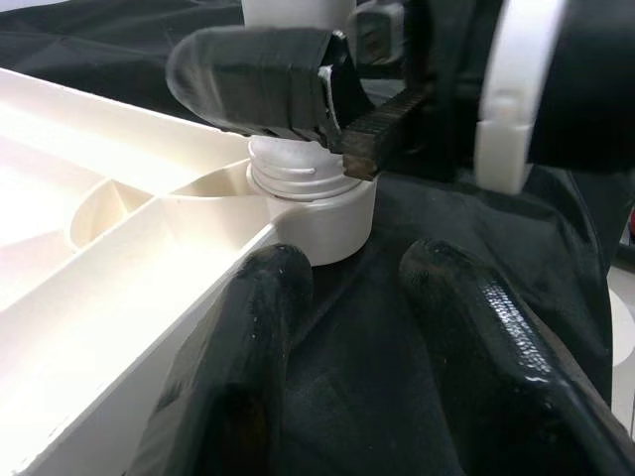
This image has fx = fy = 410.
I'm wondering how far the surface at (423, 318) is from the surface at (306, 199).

6.6 cm.

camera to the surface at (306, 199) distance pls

14.1 cm.

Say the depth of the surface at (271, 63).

9.2 cm.

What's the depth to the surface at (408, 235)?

17.3 cm.

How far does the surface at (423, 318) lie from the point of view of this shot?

9.1 cm.

